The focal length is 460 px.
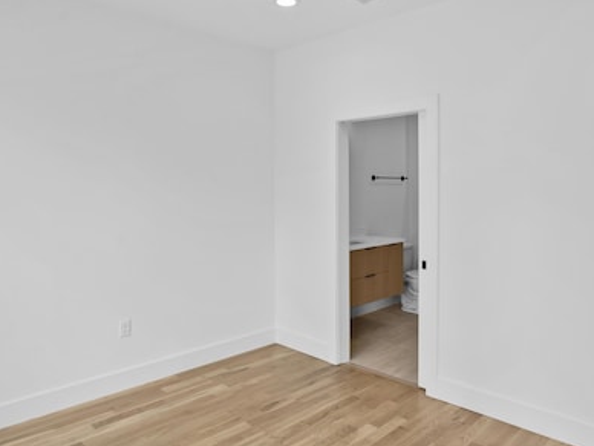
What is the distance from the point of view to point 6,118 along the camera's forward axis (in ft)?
9.90

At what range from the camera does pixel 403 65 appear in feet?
10.7

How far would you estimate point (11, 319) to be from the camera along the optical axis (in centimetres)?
313

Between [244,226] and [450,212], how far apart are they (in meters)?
1.94

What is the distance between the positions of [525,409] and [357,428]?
1035 mm

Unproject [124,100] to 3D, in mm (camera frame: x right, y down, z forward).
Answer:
(-1264, -918, 3474)

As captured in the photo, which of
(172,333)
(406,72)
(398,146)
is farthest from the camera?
(398,146)

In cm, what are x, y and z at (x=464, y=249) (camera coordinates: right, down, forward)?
(114, 17, 302)

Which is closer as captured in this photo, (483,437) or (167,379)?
(483,437)

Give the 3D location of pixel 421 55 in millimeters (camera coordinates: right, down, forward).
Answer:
(900, -1203, 3144)

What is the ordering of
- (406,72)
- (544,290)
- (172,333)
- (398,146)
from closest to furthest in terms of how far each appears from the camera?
(544,290), (406,72), (172,333), (398,146)

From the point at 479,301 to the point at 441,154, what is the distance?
1.02m

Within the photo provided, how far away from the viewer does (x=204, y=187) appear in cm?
397

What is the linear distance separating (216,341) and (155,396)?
2.45 ft

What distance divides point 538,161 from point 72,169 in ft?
10.0

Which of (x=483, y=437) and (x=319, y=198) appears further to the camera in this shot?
(x=319, y=198)

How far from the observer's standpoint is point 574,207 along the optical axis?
249cm

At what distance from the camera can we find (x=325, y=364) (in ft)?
13.0

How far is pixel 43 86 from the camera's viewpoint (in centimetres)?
312

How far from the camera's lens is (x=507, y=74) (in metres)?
2.71

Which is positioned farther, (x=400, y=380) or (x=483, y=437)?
(x=400, y=380)

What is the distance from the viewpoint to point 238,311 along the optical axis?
4.26 metres

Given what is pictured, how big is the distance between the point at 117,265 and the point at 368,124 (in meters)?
3.53
